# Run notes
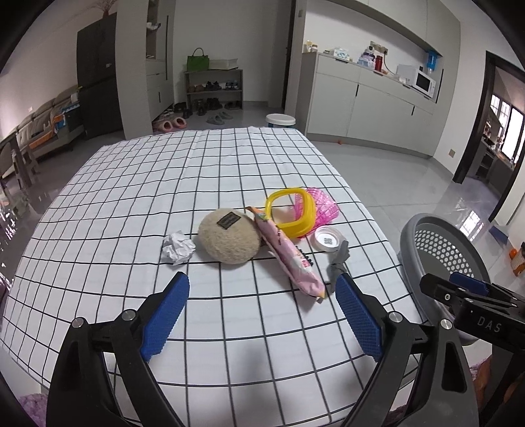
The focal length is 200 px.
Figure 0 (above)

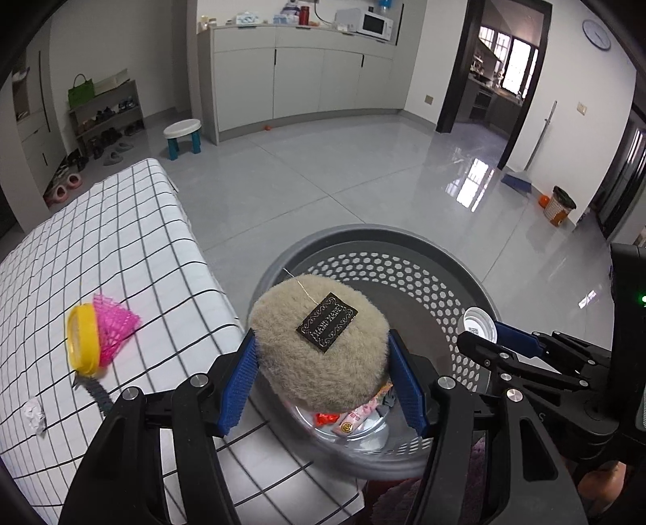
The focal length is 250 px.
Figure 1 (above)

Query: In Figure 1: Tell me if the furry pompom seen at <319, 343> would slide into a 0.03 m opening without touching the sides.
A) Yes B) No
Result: B)
